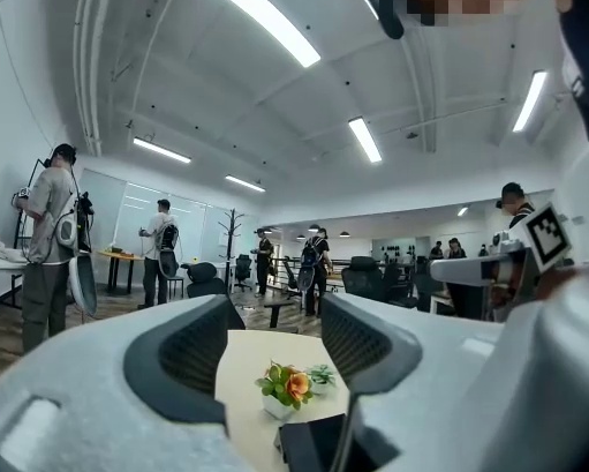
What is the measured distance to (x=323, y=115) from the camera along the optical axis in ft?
9.42

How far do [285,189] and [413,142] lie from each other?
389.4 centimetres

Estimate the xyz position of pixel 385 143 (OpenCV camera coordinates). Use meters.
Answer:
(2.173, -2.085, 3.509)

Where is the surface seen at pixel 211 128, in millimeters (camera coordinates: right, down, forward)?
(-1832, -2370, 3159)

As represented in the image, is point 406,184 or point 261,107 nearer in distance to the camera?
point 261,107

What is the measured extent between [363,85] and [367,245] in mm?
5115

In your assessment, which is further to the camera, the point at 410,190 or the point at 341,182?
the point at 341,182

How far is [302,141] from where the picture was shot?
372.0 cm

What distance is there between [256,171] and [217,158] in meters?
1.21

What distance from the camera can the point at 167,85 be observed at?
6.138 ft

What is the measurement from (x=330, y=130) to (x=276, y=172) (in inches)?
95.31

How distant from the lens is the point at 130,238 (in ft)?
9.66

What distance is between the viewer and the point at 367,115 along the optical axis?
2734mm

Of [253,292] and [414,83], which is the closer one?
[414,83]

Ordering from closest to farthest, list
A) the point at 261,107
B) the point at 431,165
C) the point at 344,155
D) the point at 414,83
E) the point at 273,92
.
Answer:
the point at 414,83 < the point at 273,92 < the point at 261,107 < the point at 431,165 < the point at 344,155

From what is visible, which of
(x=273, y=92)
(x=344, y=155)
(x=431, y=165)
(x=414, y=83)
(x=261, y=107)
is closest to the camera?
(x=414, y=83)

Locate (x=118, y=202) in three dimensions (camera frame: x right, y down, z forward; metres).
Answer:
(-3.834, -0.617, 2.669)

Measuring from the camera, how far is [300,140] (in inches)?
143.53

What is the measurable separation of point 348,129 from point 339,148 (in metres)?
0.67

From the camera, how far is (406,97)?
83.66 inches

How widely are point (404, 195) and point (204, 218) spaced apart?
5111mm

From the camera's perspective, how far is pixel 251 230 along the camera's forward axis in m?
5.81

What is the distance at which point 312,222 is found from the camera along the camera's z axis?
5318mm
